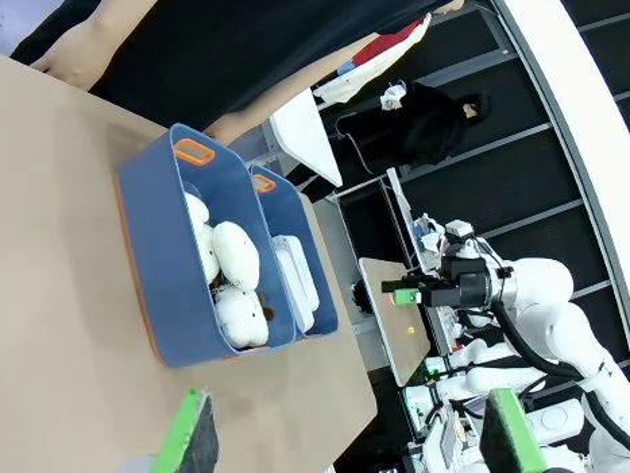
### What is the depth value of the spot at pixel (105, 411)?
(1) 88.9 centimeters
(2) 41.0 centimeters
(2) 41.0 centimeters

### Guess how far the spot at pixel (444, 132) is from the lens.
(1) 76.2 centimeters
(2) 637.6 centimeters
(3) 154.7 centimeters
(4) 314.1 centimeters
(4) 314.1 centimeters

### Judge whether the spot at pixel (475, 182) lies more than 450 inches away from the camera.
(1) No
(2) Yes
(1) No

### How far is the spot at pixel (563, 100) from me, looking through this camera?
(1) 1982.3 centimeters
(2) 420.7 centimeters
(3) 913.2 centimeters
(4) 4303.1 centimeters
(2) 420.7 centimeters

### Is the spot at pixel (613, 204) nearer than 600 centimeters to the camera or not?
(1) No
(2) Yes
(2) Yes

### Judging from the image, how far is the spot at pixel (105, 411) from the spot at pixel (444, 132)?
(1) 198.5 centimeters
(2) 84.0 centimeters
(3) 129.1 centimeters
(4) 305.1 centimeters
(4) 305.1 centimeters

